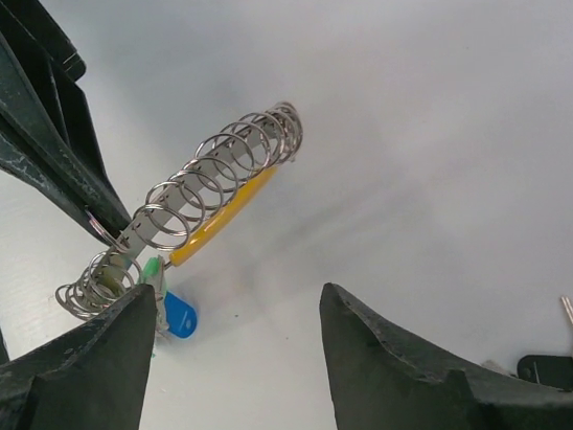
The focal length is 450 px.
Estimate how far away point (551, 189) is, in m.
0.318
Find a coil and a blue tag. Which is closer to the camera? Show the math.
Coil: pixel (258, 141), depth: about 17.5 cm
Blue tag: pixel (181, 314), depth: about 29.3 cm
Comparison: 17.5 < 29.3
Closer to the camera: coil
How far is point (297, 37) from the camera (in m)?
0.366
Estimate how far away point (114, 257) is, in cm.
17.7
